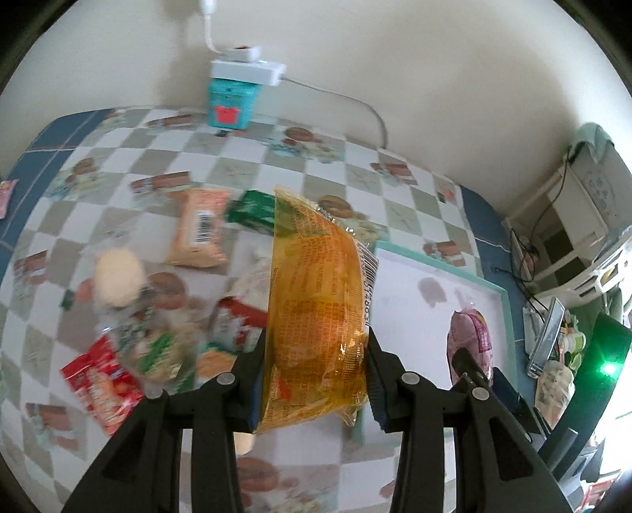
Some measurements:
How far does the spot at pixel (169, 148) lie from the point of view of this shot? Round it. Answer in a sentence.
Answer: From where the picture was taken, the spot at pixel (169, 148) is about 30 centimetres away.
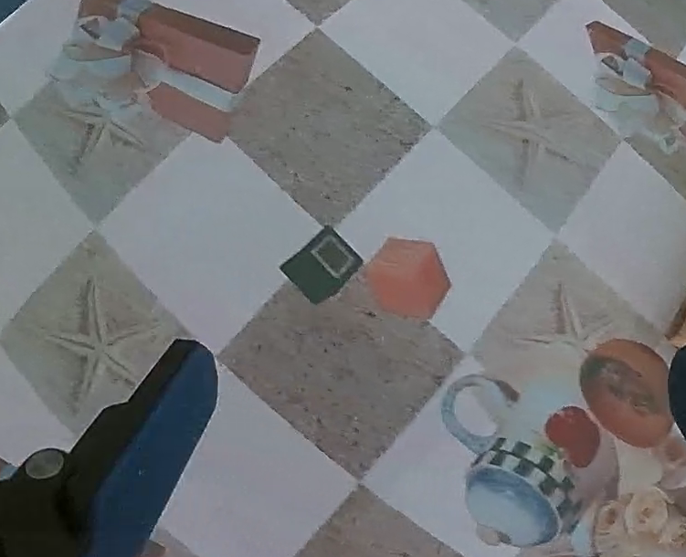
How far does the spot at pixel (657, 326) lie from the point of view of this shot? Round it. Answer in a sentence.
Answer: From where the picture was taken, the spot at pixel (657, 326) is about 21 centimetres away.
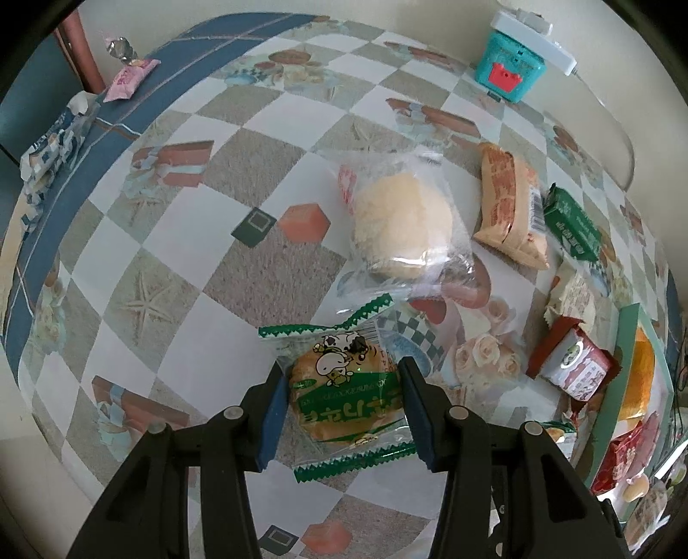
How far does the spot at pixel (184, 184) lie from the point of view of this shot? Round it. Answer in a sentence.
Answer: From where the picture was taken, the spot at pixel (184, 184) is about 16 centimetres away.
